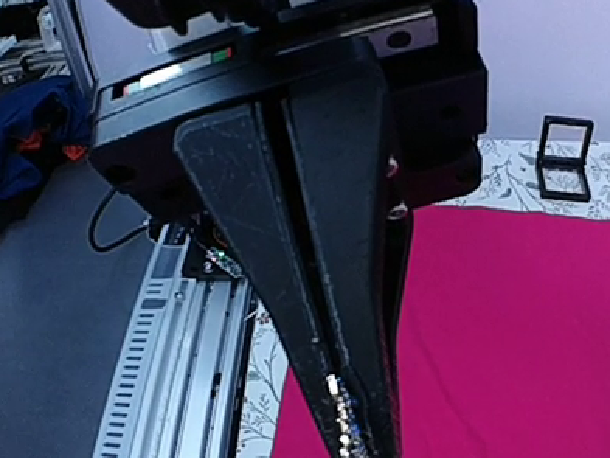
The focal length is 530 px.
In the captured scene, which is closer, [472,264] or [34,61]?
[472,264]

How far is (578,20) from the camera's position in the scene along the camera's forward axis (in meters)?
0.637

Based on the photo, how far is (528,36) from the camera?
0.665 metres

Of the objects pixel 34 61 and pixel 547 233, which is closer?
pixel 547 233

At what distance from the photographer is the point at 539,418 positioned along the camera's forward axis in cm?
43.0

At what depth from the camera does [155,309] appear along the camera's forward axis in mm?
573

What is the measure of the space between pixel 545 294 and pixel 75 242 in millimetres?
588

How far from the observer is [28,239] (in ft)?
2.243

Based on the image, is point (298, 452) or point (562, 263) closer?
point (298, 452)

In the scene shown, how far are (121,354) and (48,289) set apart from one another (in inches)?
6.28

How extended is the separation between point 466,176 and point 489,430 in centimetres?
35.9

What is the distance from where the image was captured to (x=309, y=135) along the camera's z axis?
105mm

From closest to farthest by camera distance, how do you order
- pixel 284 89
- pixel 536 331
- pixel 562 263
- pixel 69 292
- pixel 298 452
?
pixel 284 89
pixel 298 452
pixel 536 331
pixel 562 263
pixel 69 292

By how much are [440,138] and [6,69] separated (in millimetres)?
1290

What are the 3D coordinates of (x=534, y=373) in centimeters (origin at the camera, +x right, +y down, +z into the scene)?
(21.9, 14.1, 46.4)

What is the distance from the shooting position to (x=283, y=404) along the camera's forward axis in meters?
0.474

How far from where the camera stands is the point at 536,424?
42.5 centimetres

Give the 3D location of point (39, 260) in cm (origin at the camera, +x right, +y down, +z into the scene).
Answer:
(-35.8, 4.1, 65.3)

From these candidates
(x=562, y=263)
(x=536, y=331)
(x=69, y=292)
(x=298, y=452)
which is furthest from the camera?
(x=69, y=292)

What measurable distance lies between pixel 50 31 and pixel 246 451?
3.471 feet

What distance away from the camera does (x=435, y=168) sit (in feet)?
0.475

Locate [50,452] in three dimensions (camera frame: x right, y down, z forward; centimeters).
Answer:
(-25.9, 21.9, 45.7)

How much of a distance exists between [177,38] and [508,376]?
45.0 centimetres
